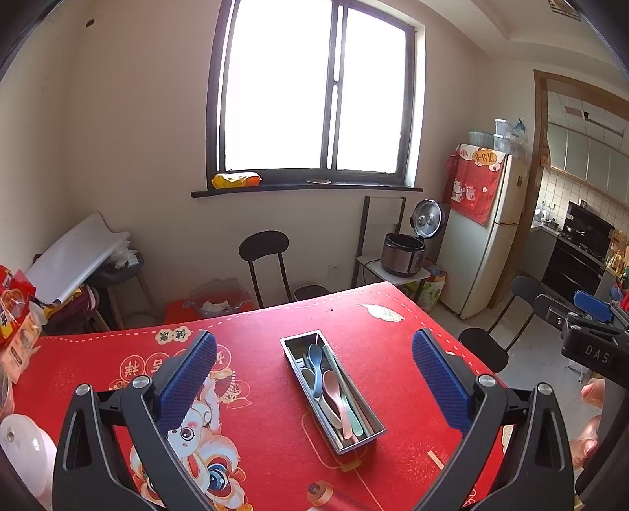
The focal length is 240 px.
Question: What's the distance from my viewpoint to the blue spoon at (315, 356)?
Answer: 50.1 cm

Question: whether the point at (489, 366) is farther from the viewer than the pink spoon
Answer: Yes

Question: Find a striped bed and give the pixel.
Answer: Can't see any striped bed

